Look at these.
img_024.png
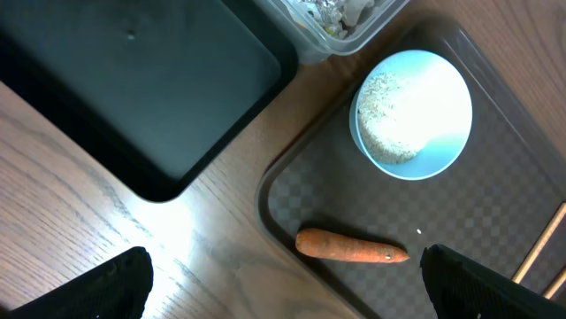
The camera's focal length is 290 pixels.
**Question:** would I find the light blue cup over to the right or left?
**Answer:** right

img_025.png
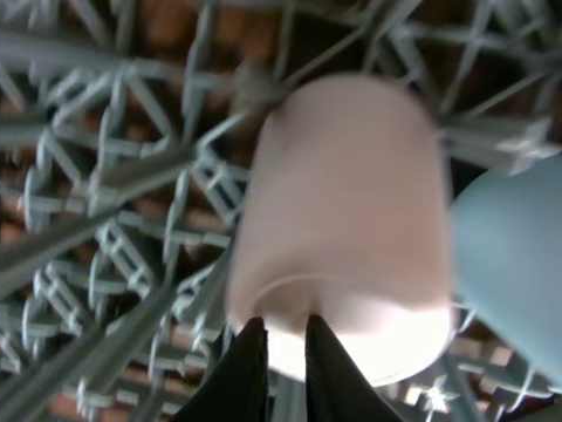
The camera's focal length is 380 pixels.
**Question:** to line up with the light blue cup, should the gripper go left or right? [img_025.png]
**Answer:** right

